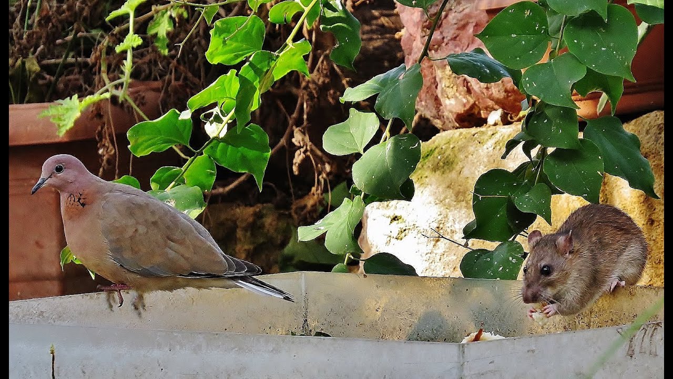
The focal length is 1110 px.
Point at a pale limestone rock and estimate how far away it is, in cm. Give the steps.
Location: (456, 187)
Endpoints: (365, 213), (661, 181)
Apparent span = √((661 − 365)² + (213 − 181)²) = 298 px
True span ≈ 33.4 cm
Depth = focal length × true span ÷ apparent span = 1110 × 33.4 ÷ 298 = 124.4 cm
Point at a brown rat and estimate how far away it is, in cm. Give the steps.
Location: (583, 259)
Endpoints: (523, 296), (637, 226)
Apparent span = √((637 − 523)² + (296 − 226)²) = 134 px
True span ≈ 11.9 cm
Depth = focal length × true span ÷ apparent span = 1110 × 11.9 ÷ 134 = 98.6 cm
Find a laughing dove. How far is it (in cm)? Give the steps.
Location: (140, 237)
Endpoints: (35, 185), (293, 300)
Apparent span = √((293 − 35)² + (300 − 185)²) = 282 px
True span ≈ 22.5 cm
Depth = focal length × true span ÷ apparent span = 1110 × 22.5 ÷ 282 = 88.6 cm
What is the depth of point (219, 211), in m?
1.58
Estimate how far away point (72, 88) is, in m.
1.52
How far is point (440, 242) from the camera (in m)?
1.25
